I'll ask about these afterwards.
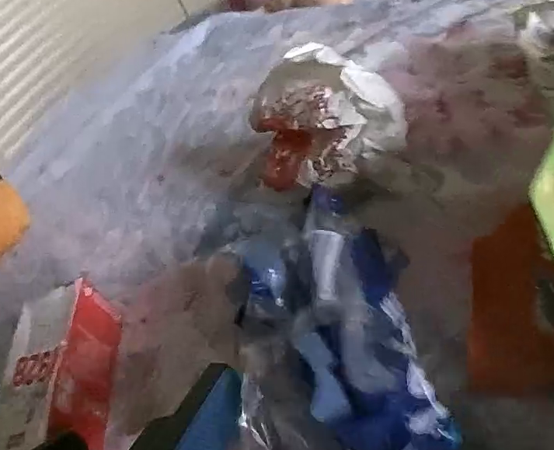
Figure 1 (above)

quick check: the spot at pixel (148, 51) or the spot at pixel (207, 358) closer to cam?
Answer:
the spot at pixel (207, 358)
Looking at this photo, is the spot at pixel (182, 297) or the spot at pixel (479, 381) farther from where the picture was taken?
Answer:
the spot at pixel (182, 297)
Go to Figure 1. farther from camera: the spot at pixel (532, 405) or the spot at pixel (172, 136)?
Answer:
the spot at pixel (172, 136)
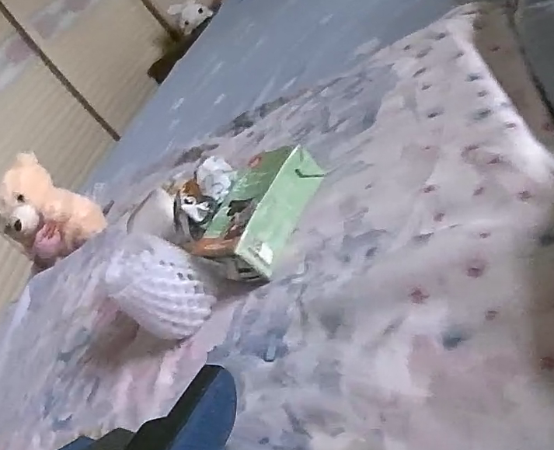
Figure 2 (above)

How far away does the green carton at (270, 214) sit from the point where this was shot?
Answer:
28.3 cm
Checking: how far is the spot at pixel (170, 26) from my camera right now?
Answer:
257.9 cm
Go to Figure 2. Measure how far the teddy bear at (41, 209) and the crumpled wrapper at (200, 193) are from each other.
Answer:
49.9 cm
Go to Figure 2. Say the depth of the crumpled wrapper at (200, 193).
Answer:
29.9 cm
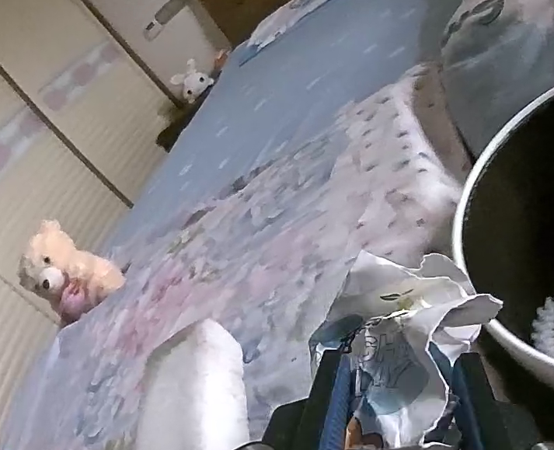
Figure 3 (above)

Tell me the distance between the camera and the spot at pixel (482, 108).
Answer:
33.7 cm
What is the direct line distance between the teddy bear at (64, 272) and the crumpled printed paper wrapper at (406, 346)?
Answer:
79.1 cm
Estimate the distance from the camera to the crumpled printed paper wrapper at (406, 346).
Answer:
9.9 cm
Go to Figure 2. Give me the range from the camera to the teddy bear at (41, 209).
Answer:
68.1 cm
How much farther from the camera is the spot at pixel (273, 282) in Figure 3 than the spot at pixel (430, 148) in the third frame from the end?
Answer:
14.8 cm
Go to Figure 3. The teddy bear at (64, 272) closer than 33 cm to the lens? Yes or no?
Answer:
no
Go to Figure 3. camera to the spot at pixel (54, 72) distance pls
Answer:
218.7 cm
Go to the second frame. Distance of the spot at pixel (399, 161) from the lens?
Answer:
26.9 cm
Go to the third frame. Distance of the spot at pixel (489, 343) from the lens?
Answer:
18.3 cm
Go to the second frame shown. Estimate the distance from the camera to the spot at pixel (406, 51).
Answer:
36.5 cm
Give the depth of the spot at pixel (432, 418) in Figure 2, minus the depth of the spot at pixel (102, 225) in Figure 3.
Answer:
-197.5 cm
